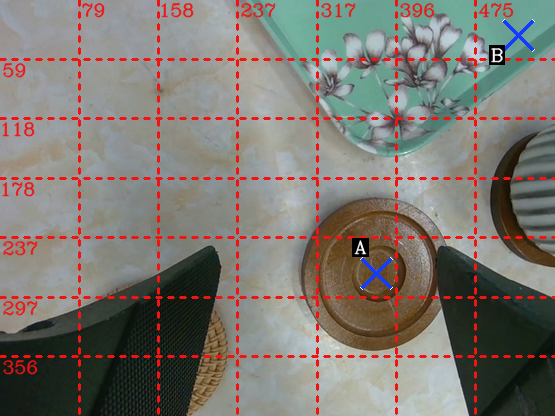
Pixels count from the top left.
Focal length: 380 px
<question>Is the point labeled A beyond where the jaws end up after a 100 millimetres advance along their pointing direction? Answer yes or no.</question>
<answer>no</answer>
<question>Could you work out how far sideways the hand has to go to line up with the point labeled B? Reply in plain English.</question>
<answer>It comes to 147 millimetres right.</answer>
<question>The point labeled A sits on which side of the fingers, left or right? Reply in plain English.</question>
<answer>It's right for the point labeled A.</answer>
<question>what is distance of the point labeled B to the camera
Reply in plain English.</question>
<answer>Close to 286 millimetres.</answer>
